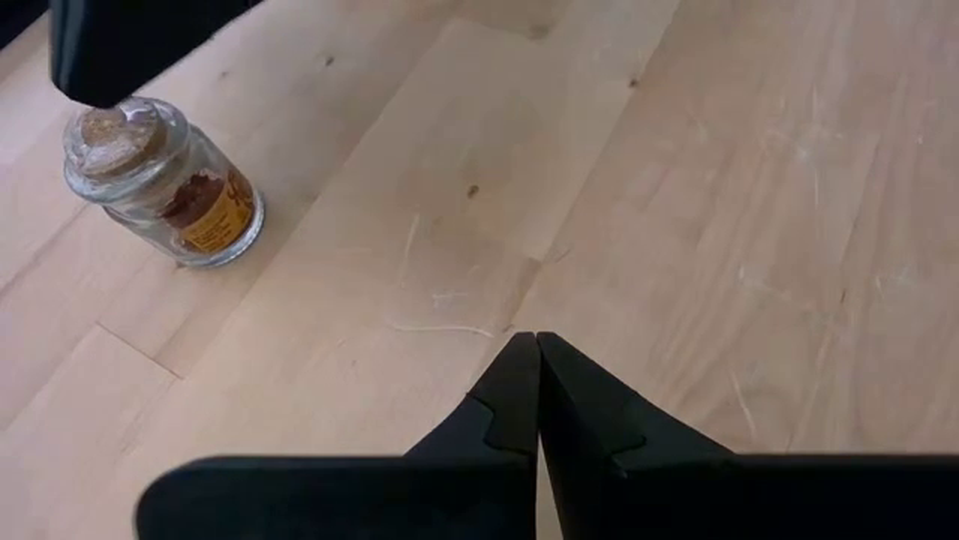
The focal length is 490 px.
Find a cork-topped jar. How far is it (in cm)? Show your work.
Position in the image: (144, 167)
Opposite edges: (129, 228), (197, 129)
Size in pixels = sqrt((197 - 129)^2 + (228 - 129)^2) = 120 px
Real size ≈ 3.8 cm
Depth = focal length * real size / size in pixels = 490 * 3.8 / 120 = 15.5 cm
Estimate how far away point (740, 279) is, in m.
0.167
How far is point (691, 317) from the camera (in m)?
0.164
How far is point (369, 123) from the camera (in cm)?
20.7
